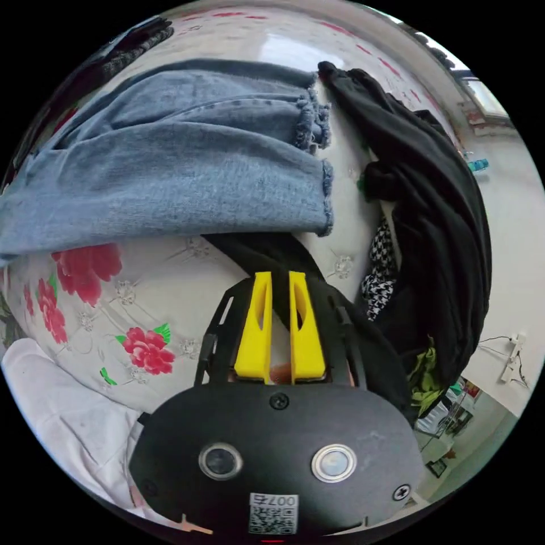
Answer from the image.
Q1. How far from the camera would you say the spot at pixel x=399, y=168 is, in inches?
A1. about 6.0 inches

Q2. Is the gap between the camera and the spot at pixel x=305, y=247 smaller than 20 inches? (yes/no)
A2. yes

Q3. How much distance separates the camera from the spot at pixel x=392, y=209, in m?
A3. about 0.200 meters

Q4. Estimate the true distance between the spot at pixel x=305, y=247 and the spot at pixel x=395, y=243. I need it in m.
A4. about 0.161 meters

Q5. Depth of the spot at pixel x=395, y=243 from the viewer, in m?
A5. about 0.205 meters

